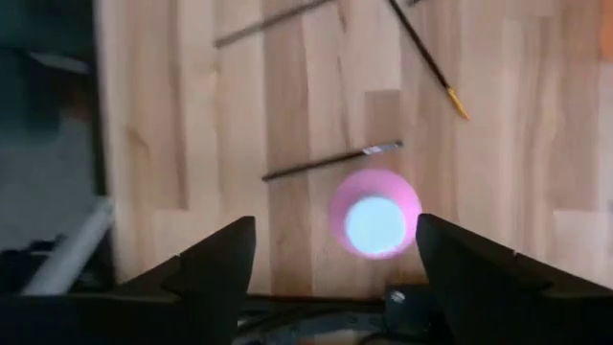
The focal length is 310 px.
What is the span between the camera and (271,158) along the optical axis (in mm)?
311

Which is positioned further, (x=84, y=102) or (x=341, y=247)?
(x=84, y=102)

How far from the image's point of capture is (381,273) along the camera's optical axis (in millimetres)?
299

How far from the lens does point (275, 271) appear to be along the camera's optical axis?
318 millimetres

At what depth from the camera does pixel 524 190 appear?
274 millimetres

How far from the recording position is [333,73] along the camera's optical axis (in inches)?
11.63

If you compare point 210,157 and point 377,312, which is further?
point 210,157

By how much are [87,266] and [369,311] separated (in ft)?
0.965

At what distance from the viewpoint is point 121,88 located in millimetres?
333

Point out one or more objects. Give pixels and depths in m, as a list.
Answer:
- pale cap (375,222): 0.139 m

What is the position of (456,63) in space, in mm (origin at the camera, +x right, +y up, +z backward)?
(128, 97, -277)

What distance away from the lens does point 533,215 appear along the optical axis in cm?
27.4

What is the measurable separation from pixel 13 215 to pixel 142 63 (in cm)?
24.7

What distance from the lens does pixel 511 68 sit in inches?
10.63

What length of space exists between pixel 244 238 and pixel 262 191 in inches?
8.90

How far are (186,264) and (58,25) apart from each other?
410mm

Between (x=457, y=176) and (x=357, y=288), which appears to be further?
(x=357, y=288)

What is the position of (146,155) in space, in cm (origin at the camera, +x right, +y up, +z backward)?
(-18.1, 1.8, -33.4)
